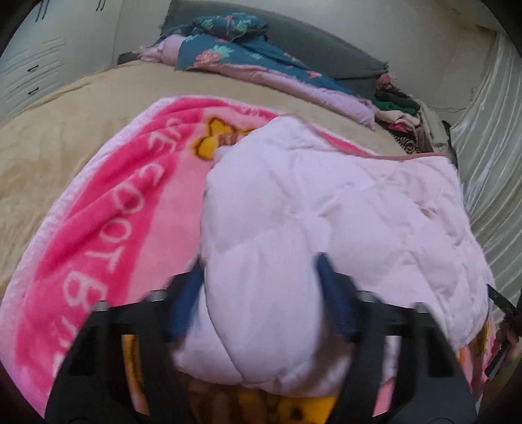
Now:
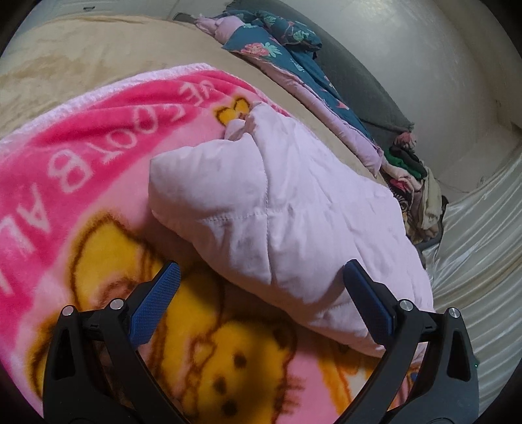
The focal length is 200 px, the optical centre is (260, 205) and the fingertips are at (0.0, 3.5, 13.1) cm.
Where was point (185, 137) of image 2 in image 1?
[176, 193]
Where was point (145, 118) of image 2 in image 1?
[128, 198]
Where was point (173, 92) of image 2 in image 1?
[143, 150]
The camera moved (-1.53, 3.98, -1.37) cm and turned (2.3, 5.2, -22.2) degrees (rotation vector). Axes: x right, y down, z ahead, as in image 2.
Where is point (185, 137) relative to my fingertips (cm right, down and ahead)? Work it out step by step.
Match in image 1: (176, 193)
Lens distortion: too large to triangulate
Depth by eye ≈ 21.4 cm
Right of the camera ≈ -8.9 cm
Down from the camera ≈ -8.1 cm
Offset = (right, down, depth) − fingertips = (-8.9, -8.1, 21.4) − (0.0, 3.5, 13.1) = (-8.9, -11.6, 8.3) cm
Would the fingertips close on that exact spot? no
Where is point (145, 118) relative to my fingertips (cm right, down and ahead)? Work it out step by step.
Match in image 1: (128, 198)
Lens distortion: too large to triangulate
Depth by eye ≈ 18.1 cm
Right of the camera ≈ -12.8 cm
Down from the camera ≈ -9.7 cm
Offset = (right, down, depth) − fingertips = (-12.8, -9.7, 18.1) − (0.0, 3.5, 13.1) = (-12.8, -13.2, 5.0) cm
Would the fingertips close on that exact spot? no
